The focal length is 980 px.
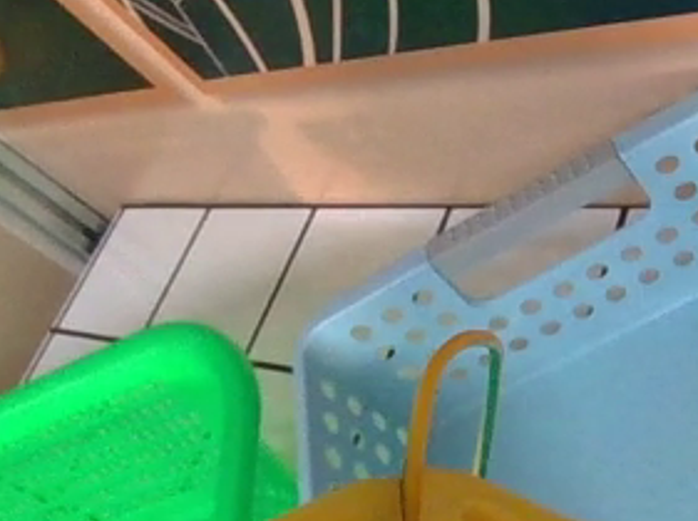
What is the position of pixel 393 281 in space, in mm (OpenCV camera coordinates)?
(17, 7, 370)

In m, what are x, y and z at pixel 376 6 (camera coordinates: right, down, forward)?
(0.011, -0.099, 0.375)

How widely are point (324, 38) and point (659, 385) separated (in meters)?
0.194

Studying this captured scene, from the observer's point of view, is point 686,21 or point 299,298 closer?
point 686,21

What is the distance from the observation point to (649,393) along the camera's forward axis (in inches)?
14.62

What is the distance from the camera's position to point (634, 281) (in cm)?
37.5

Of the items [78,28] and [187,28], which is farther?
[78,28]

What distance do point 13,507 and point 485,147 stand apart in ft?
0.967

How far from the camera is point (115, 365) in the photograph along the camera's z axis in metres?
0.430

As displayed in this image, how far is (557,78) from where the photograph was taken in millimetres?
368

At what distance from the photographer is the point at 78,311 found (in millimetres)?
671

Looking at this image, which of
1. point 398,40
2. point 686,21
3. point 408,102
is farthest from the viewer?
point 408,102

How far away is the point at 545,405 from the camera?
397 mm

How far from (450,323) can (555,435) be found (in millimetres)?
60

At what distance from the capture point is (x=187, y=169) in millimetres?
606

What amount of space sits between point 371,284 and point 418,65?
0.309 feet

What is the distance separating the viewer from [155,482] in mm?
482
